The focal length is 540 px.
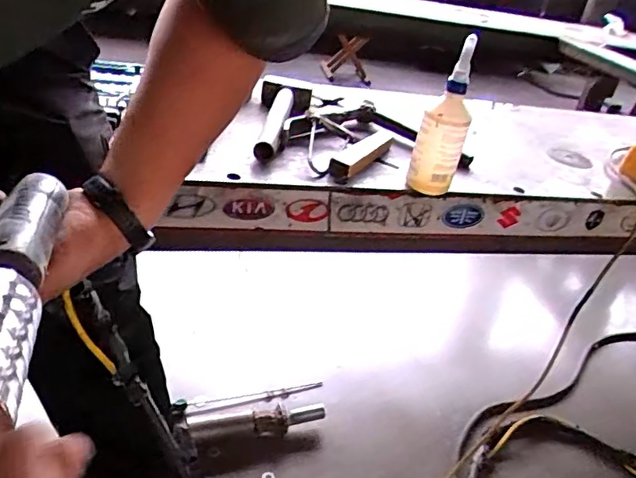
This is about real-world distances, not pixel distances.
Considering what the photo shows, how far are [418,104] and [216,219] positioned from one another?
45.2 cm

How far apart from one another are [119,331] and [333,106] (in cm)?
71.3

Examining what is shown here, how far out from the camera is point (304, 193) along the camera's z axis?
0.859 metres

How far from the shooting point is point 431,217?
0.949m

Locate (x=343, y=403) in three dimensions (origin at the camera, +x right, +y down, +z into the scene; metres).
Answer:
(0.062, 0.394, 1.295)

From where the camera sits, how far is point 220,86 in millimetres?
435

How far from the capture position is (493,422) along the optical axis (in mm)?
1109

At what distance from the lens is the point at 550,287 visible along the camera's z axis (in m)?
2.228

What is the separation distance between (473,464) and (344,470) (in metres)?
0.250

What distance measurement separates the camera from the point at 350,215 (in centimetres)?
90.7

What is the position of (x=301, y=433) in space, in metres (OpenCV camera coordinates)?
(-0.033, 0.399, 1.107)

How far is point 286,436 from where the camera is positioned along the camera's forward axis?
109.8 cm

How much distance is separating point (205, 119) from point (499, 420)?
3.035 feet

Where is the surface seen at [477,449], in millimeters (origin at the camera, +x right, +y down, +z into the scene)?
(314, 416, 1068)

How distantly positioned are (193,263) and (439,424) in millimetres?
795

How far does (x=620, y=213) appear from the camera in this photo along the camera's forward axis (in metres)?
1.134

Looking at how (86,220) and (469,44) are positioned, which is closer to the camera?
(86,220)

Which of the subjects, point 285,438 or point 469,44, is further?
point 285,438

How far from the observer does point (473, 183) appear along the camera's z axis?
39.42 inches

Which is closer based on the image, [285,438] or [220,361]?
[285,438]

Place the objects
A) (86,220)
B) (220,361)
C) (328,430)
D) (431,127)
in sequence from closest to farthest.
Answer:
1. (86,220)
2. (431,127)
3. (328,430)
4. (220,361)

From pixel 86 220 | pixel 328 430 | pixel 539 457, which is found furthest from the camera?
pixel 328 430

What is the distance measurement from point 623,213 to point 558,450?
496 millimetres
